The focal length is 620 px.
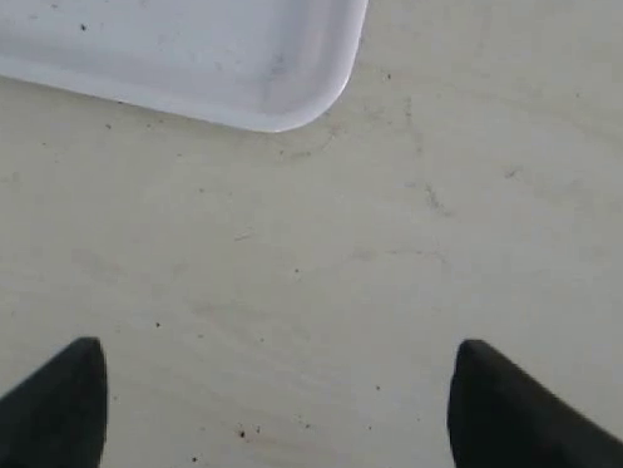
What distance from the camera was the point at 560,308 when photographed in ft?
0.83

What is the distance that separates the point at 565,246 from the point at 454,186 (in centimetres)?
5.1

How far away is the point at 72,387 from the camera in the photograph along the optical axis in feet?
0.32

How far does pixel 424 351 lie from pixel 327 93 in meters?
0.11

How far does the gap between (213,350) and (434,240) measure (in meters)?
0.10

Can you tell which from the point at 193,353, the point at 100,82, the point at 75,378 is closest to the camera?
the point at 75,378

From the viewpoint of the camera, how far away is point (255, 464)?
9.97 inches

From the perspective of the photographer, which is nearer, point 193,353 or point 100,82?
point 100,82

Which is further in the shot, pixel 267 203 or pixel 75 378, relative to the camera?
pixel 267 203

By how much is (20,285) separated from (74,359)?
0.15m

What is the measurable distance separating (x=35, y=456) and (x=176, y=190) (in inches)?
6.29

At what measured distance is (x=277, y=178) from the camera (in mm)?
240

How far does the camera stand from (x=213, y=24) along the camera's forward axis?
0.23 m

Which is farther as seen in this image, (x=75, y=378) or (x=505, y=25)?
(x=505, y=25)

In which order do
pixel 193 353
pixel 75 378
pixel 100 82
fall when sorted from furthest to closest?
pixel 193 353 → pixel 100 82 → pixel 75 378

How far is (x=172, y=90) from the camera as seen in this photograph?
230 mm

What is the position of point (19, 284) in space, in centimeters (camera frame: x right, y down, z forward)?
(-11.3, 1.9, 23.7)

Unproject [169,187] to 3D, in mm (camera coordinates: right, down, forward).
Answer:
(-55, -18, 237)

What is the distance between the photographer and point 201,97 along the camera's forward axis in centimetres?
23.0

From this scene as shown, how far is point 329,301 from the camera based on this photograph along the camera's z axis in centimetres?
24.7

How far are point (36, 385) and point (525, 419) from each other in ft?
0.24

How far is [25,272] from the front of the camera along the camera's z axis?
0.24m

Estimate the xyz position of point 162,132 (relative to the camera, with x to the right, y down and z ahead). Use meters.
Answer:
(-0.057, -0.039, 0.234)
